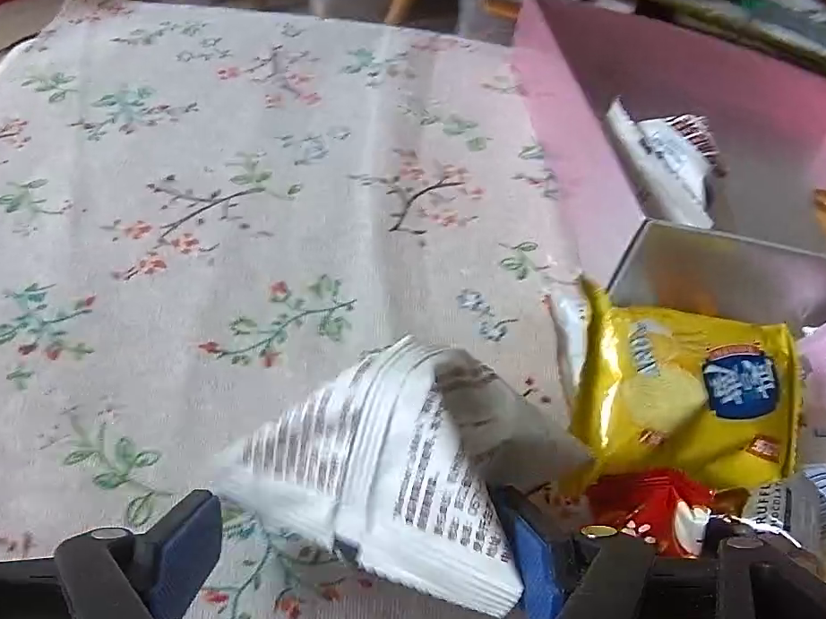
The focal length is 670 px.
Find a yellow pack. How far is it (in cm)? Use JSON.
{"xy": [693, 394], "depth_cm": 17.5}
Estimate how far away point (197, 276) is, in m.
0.23
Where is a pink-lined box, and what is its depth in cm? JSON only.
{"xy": [793, 135], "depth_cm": 36.1}
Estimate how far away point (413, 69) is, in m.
0.33
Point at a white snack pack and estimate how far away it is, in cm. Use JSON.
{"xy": [390, 459], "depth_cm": 13.0}
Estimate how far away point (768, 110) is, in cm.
35.7
